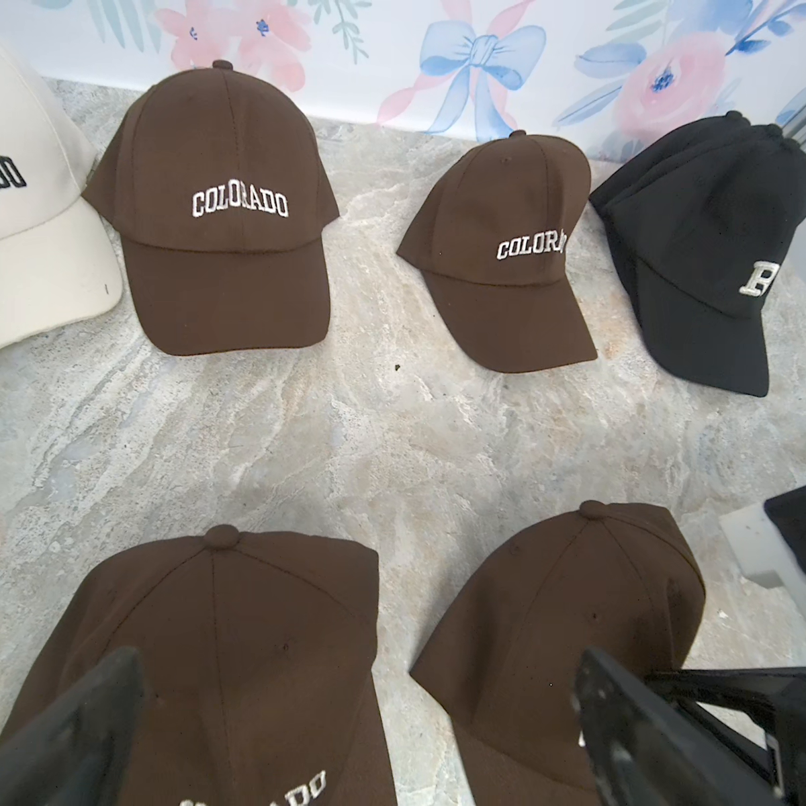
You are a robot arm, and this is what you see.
In this image, the depth of the black cap near (702, 228) is roughly 18.7 in.
The scene depth at the brown cap near (595, 577) is 10.1 in.
The physical length of the black cap near (702, 228) comes to roughly 9.1 in.
The fabric near (210, 189) sits 13.1 in from the camera.
